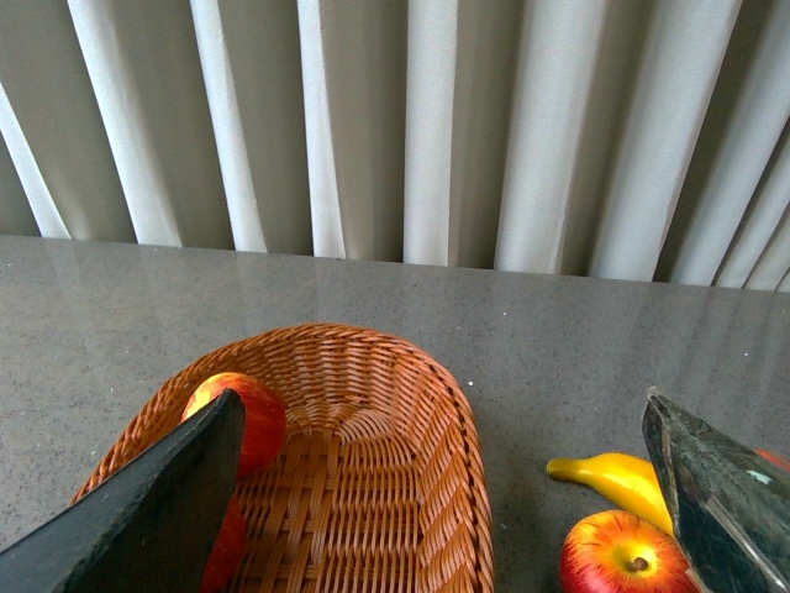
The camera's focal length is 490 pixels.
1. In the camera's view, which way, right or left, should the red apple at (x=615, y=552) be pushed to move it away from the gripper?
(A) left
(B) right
B
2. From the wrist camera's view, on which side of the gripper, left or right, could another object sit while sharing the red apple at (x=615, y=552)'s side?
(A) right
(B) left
A
